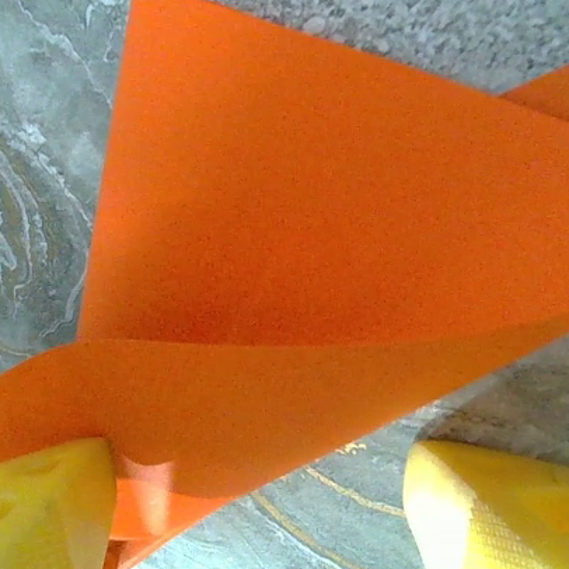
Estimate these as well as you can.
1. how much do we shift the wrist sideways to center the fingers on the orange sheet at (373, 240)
Probably 15 millimetres to the right.
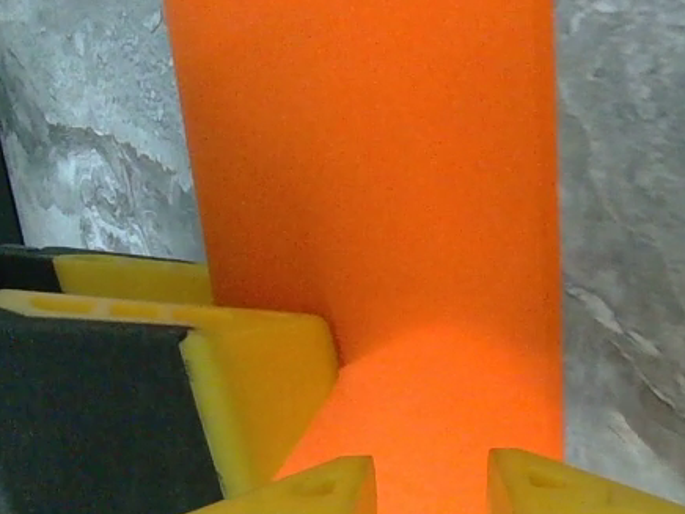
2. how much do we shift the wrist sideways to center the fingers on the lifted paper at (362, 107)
Probably 13 millimetres to the left.
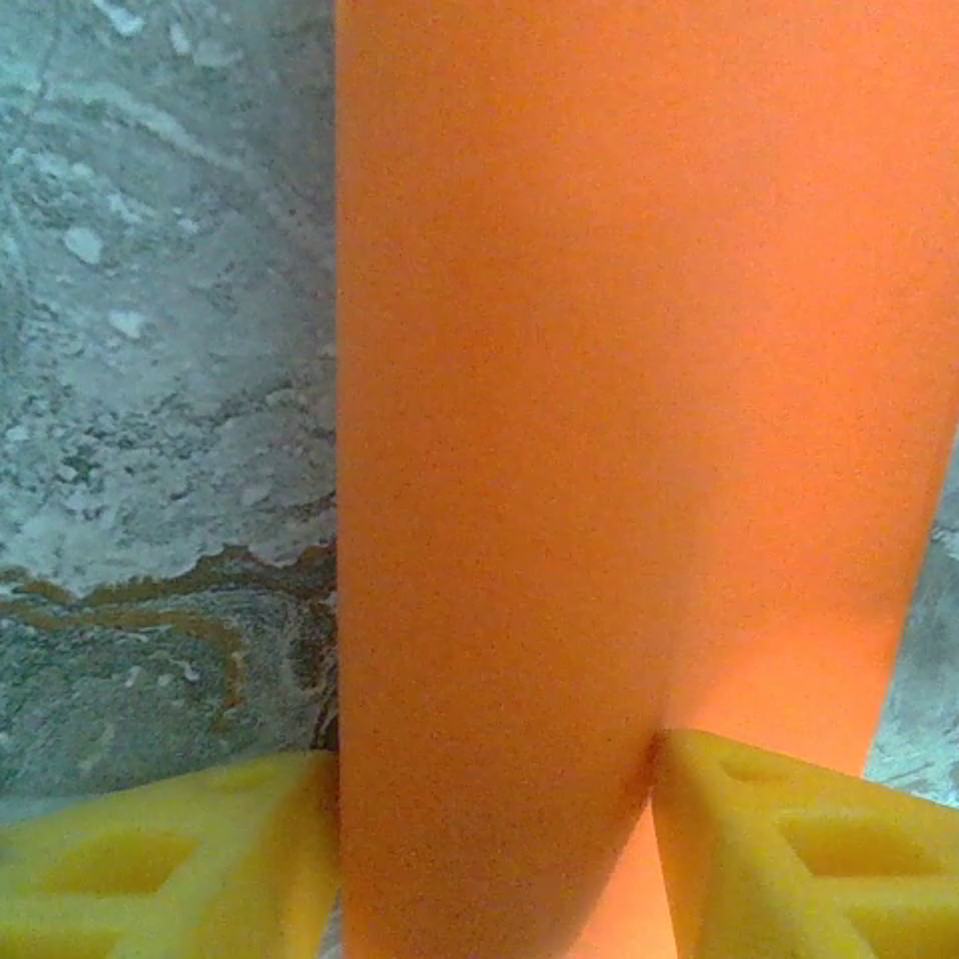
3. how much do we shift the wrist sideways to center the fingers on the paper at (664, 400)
Probably 18 millimetres to the right.
